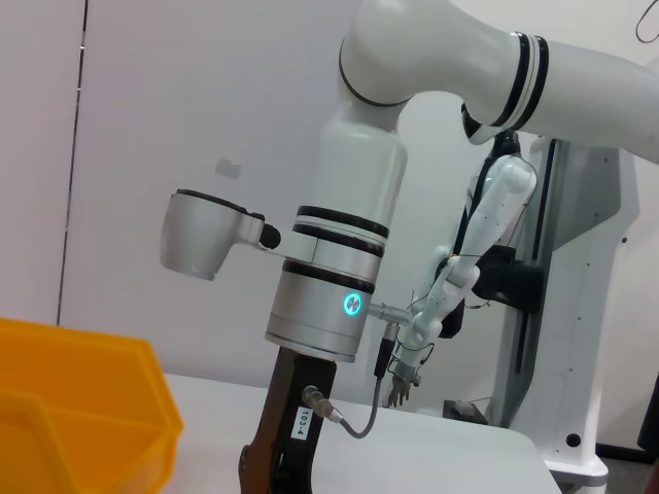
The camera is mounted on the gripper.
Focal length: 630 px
How far from the point at column 349, row 440 is the white table seen at column 432, row 457? (in mm)
84
What's the z-distance of the white table seen at column 432, row 457 from the camera? (in mm)
626
What is the Euclidean distance between the point at column 600, row 318 and the point at column 277, row 102? (in mm)
1492
Could you check which is nearer to the camera, the point at column 600, row 318 or the point at column 277, row 102?
point at column 277, row 102
closest to cam between the point at column 26, row 79 and the point at column 438, row 372?
point at column 26, row 79
The point at column 349, row 440 closer than the point at column 568, row 372? Reply YES or NO.
YES.
